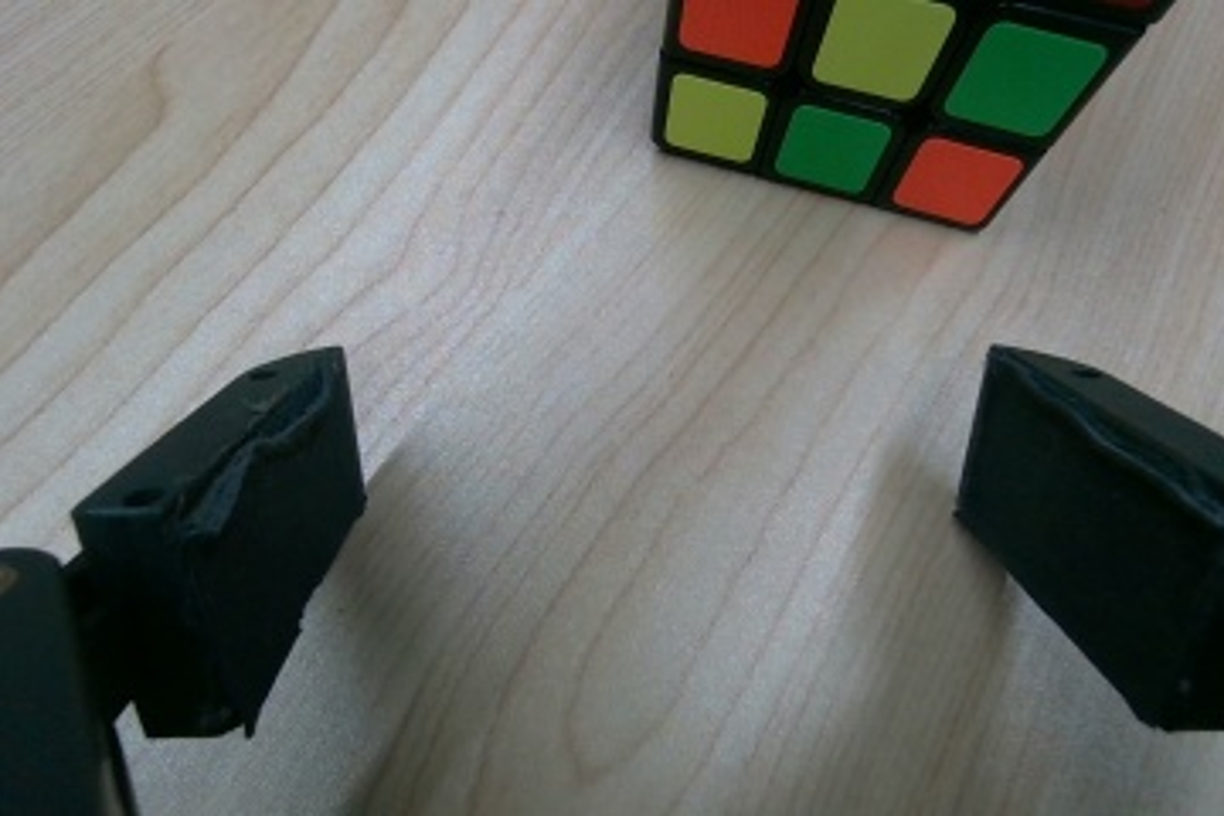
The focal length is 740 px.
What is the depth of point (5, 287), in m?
0.111
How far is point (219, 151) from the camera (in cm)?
12.3
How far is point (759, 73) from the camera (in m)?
0.104
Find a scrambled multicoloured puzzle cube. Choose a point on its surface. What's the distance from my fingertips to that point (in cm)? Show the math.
Where the fingertips would meet: at (679, 450), depth: about 11.2 cm
Scrambled multicoloured puzzle cube: at (895, 103), depth: about 10.2 cm
Forward = object depth - fingertip depth = 10.2 - 11.2 = -1.0 cm
Right of the fingertips: about 2.9 cm
Down from the fingertips: about -4.9 cm
Distance = sqrt(forward^2 + right^2 + down^2) = sqrt((-1.0)^2 + 2.9^2 + (-4.9)^2) = 5.8 cm
